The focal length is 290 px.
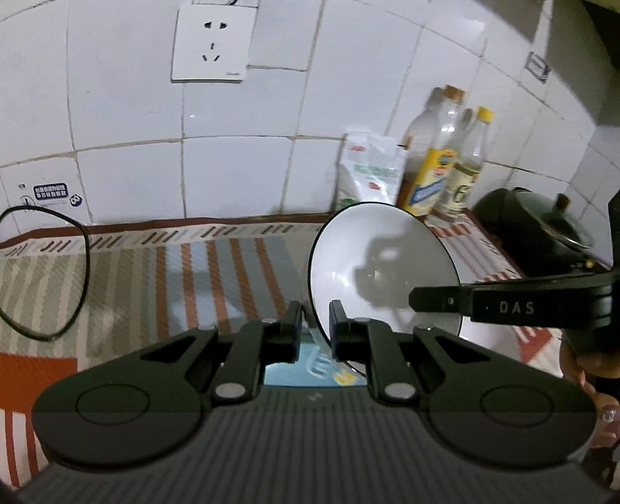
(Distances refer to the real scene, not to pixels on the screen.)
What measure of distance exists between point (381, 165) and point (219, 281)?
29.2 cm

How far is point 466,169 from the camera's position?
452 mm

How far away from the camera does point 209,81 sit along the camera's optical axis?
0.932 ft

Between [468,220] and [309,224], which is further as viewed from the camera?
[468,220]

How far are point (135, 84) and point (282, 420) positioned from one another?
1.146 ft

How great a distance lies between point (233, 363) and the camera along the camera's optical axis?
7.0 cm

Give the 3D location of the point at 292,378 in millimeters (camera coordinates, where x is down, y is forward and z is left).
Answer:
(124, 235, 18)

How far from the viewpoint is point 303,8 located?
25.6cm

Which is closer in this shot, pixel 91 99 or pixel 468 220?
pixel 91 99

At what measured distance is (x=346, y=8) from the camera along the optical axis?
0.879ft

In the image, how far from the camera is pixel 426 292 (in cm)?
19.4

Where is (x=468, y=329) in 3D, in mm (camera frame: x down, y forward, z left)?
(127, 346, -217)

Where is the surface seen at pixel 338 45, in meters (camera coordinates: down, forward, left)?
(-0.241, 0.303, -0.033)

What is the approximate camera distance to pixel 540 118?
51.8 cm

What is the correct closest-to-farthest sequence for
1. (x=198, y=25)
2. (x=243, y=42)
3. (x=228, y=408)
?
(x=228, y=408) → (x=198, y=25) → (x=243, y=42)

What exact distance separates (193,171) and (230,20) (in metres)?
0.201

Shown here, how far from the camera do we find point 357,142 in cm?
41.0

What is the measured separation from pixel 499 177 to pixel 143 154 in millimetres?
758

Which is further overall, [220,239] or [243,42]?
[220,239]

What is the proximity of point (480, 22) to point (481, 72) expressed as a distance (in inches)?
3.84

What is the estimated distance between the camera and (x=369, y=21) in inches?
11.33

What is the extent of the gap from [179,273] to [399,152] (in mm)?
365

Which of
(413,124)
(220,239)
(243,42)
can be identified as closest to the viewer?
(243,42)
